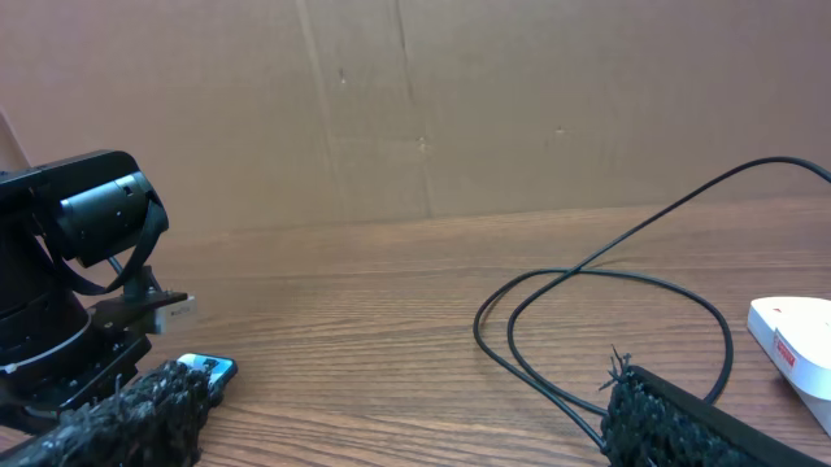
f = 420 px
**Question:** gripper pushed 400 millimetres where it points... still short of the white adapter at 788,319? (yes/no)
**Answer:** no

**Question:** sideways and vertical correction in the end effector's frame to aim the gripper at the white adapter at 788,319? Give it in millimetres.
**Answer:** The sideways and vertical offset from the gripper's axis to the white adapter at 788,319 is 264 millimetres to the right and 107 millimetres down.

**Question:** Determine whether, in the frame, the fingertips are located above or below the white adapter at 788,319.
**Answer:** The fingertips appear below the white adapter at 788,319 in the frame.

